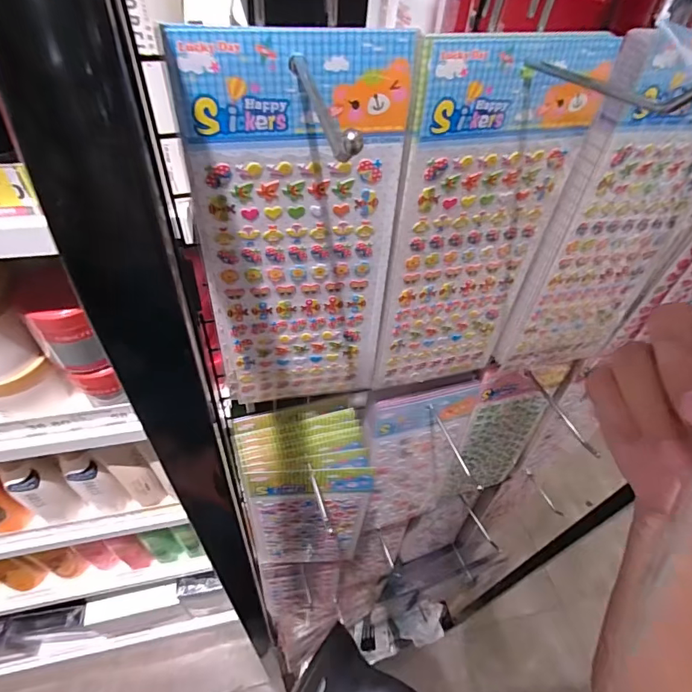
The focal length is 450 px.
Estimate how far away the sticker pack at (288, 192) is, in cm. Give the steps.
Endpoints: (288, 27), (288, 398)
True size ≈ 21.3 cm
Size in the image = 398 − 27 = 371 px
Depth = focal length × true size / size in the image = 450 × 21.3 / 371 = 25.8 cm
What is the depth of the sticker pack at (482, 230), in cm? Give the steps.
Endpoints: (523, 33), (473, 369)
True size ≈ 21.8 cm
Size in the image = √((523 − 473)² + (369 − 33)²) = 340 px
Depth = focal length × true size / size in the image = 450 × 21.8 / 340 = 28.9 cm
